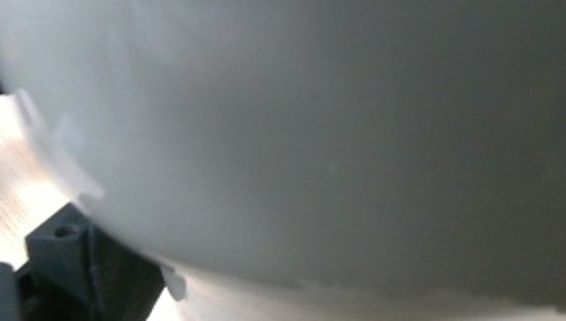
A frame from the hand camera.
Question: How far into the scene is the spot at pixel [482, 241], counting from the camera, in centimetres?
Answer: 5.2 cm

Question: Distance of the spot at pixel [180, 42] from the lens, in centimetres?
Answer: 5.0 cm

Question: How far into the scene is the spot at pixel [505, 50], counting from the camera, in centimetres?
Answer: 4.2 cm

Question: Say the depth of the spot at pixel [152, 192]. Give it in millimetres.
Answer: 63 mm

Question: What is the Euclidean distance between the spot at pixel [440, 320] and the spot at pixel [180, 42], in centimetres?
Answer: 5.1 cm

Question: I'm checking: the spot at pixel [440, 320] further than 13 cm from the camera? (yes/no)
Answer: no

